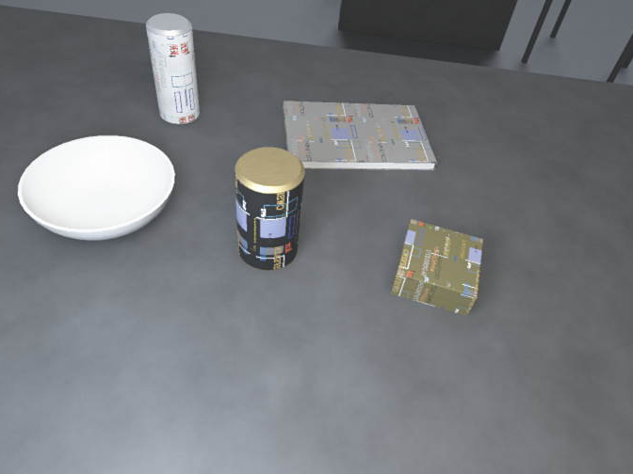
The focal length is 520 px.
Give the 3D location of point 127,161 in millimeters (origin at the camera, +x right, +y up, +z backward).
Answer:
(-223, 90, -636)

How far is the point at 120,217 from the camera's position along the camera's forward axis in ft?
1.962

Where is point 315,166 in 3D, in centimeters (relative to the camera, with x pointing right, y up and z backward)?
(-0.1, 9.3, -69.1)

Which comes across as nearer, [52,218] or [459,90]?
[52,218]

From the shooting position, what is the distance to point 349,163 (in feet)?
2.269

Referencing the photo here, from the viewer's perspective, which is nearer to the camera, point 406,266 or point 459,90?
point 406,266

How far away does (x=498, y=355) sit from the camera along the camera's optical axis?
52.1 cm

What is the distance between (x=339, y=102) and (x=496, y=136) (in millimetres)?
247

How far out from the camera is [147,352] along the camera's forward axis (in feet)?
1.621

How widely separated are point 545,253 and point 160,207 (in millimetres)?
452

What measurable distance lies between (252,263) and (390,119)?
0.334 metres

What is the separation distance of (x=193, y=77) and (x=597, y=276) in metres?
0.564

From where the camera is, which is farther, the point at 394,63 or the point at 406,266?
the point at 394,63

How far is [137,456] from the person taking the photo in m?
0.431

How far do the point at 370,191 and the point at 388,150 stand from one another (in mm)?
79

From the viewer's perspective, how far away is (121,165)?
2.088 feet

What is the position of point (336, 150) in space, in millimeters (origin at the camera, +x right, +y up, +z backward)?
(28, 117, -702)

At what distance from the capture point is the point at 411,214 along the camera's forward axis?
0.649 metres

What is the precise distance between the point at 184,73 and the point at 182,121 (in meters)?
0.071

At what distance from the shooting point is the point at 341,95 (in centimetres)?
81.7

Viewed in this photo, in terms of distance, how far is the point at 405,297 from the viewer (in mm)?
559
